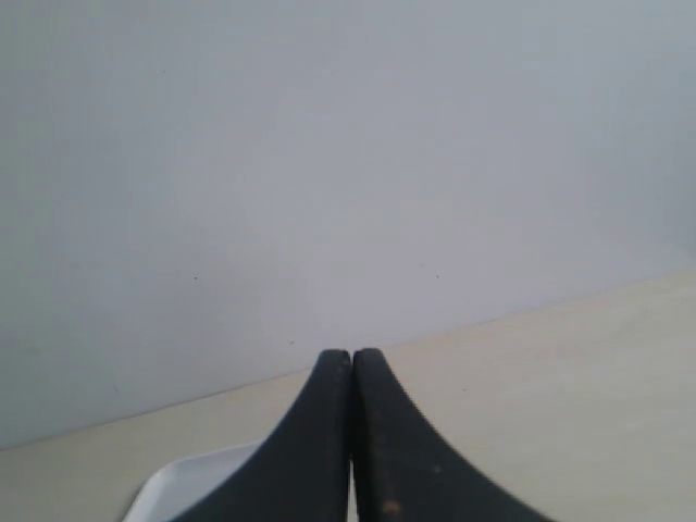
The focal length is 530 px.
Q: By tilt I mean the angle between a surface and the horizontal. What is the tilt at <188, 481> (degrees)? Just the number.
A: 1
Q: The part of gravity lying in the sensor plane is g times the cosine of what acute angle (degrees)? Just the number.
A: 16
